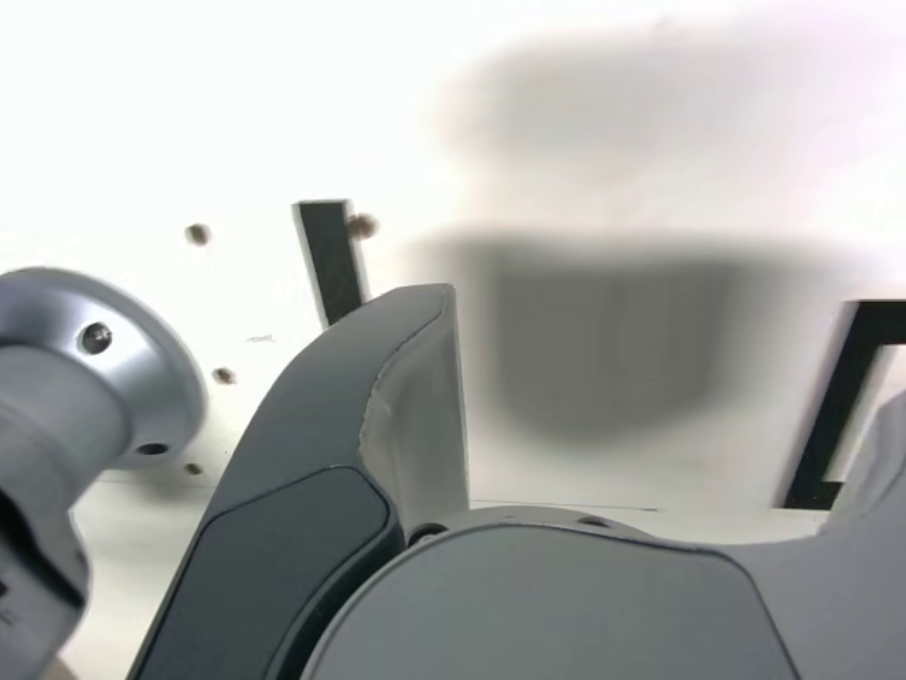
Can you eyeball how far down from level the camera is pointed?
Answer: about 56 deg
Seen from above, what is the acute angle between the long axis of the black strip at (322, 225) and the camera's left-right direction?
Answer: about 85 deg
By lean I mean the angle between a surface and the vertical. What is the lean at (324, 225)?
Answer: about 90 deg
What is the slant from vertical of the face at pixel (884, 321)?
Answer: about 89 deg
